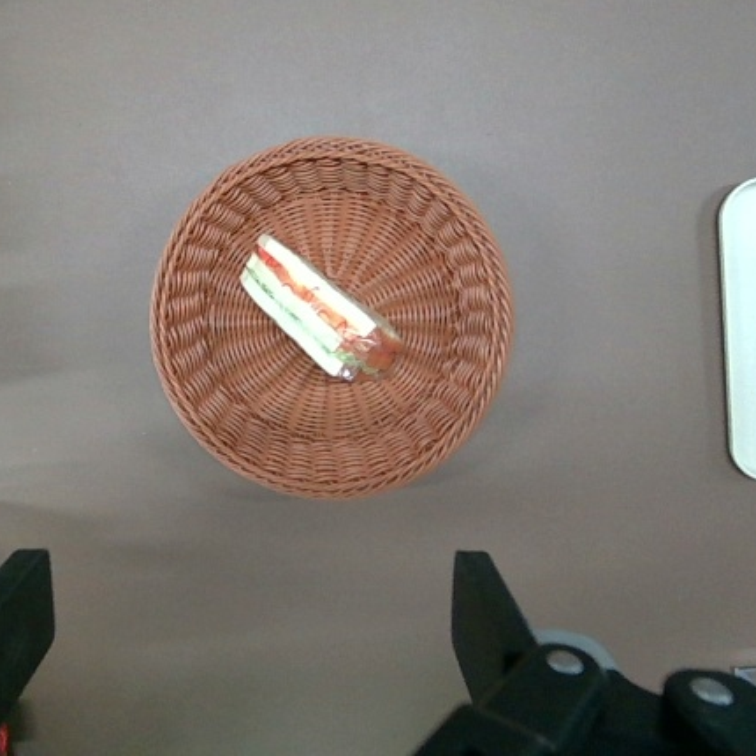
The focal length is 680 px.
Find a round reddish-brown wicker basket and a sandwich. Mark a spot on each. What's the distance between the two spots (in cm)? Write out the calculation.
Round reddish-brown wicker basket: at (232, 414), depth ≈ 59.8 cm
Sandwich: at (319, 310), depth ≈ 50.6 cm
Difference in the image plane ≈ 11.4 cm
Depth difference = 59.8 − 50.6 = 9.2 cm
Distance = √(difference in the image plane² + depth difference²) = √(11.4² + 9.2²) = 14.6 cm
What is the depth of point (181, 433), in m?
0.625
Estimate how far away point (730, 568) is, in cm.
61.9
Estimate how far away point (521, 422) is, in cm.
61.1
